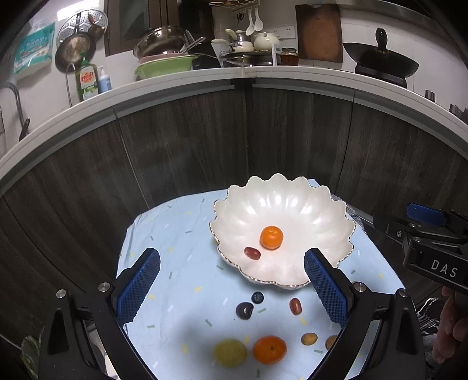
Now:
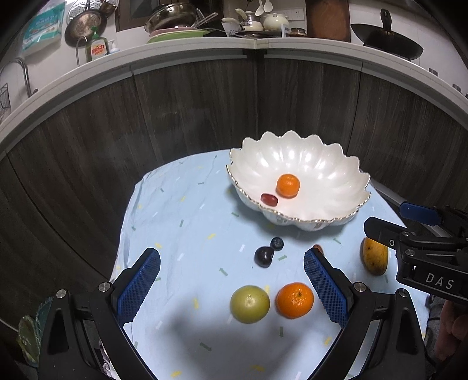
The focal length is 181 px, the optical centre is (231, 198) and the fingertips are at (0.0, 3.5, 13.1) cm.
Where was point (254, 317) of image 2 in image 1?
[233, 362]
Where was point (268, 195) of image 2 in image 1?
[251, 249]
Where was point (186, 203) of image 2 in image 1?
[175, 254]
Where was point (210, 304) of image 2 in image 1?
[197, 350]
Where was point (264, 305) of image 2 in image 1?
[242, 354]
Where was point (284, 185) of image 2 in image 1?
[267, 239]
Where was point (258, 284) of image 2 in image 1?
[238, 337]
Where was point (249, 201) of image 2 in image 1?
[229, 263]
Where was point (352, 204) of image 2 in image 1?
[335, 254]
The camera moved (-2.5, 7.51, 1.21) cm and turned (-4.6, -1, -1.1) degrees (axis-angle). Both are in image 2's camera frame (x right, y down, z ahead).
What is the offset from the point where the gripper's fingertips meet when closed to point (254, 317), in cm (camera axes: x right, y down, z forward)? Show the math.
In image 1: (233, 362)
Lens distortion: too large to triangulate
Depth ≈ 16.9 cm
Right of the camera ≈ 2.5 cm
Down from the camera ≈ 13.3 cm
Offset = (right, down, depth) - fingertips = (2.5, 13.3, 16.9) - (0.0, 3.5, 13.1) = (2.5, 9.8, 3.8) cm
Between the fingers? no
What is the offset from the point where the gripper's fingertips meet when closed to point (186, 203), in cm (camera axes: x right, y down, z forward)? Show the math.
In image 1: (175, 254)
Lens distortion: too large to triangulate
Depth ≈ 34.8 cm
Right of the camera ≈ -8.9 cm
Down from the camera ≈ 1.1 cm
Offset = (right, down, depth) - fingertips = (-8.9, 1.1, 34.8) - (0.0, 3.5, 13.1) = (-8.9, -2.4, 21.7) cm
Between the fingers? no
